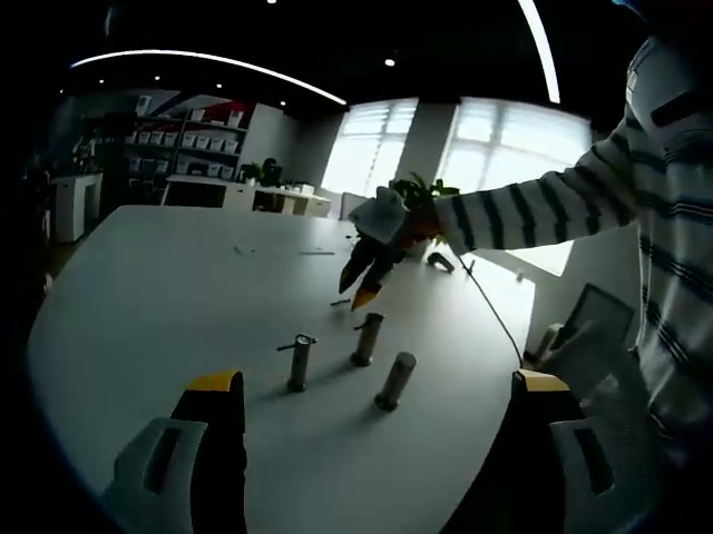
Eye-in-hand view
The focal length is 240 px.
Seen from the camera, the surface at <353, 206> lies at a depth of 182 centimetres.
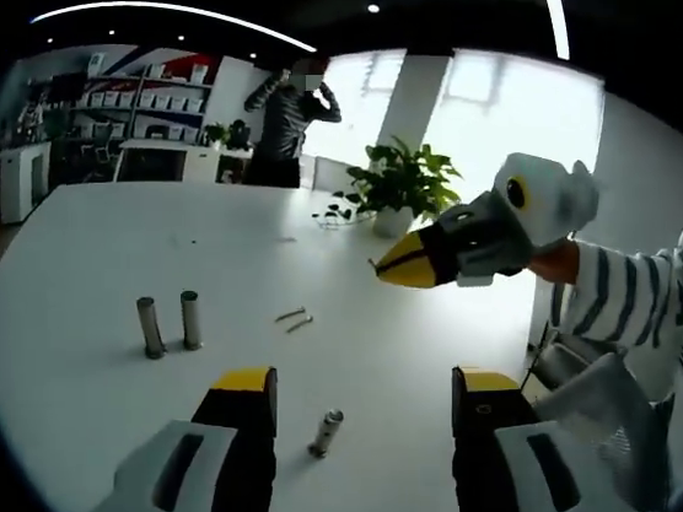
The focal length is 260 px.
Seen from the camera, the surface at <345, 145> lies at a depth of 344 centimetres.
